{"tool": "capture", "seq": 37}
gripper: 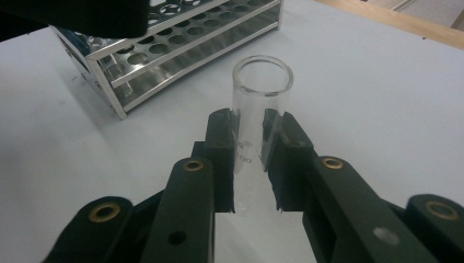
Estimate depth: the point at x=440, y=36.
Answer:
about 34.8 cm
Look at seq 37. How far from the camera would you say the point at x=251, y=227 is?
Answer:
about 16.6 cm
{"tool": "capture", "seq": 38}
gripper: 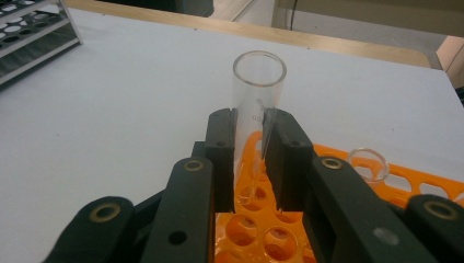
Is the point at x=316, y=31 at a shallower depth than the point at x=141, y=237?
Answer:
no
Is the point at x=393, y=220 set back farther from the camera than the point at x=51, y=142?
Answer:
no
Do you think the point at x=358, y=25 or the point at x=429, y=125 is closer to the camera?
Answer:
the point at x=429, y=125
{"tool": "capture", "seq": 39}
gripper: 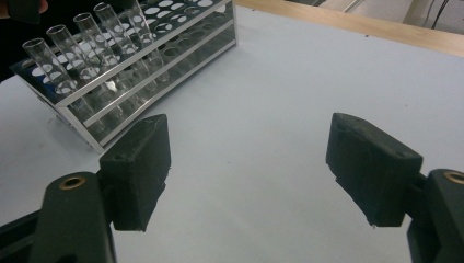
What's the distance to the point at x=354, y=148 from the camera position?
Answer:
about 8.5 cm
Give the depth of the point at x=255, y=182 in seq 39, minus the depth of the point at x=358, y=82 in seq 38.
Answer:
-11.3 cm
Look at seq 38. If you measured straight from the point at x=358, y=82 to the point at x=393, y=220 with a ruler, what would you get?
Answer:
about 31.8 cm
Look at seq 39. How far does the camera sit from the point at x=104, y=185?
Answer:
about 7.1 cm
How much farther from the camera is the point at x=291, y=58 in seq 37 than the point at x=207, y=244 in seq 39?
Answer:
10.8 cm
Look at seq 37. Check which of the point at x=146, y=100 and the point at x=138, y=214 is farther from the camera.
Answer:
the point at x=146, y=100
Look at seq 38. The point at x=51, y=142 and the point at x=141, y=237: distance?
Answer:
about 24.5 cm
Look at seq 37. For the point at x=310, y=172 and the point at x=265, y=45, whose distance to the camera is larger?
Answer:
the point at x=265, y=45
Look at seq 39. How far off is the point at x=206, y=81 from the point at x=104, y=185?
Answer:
about 25.3 cm
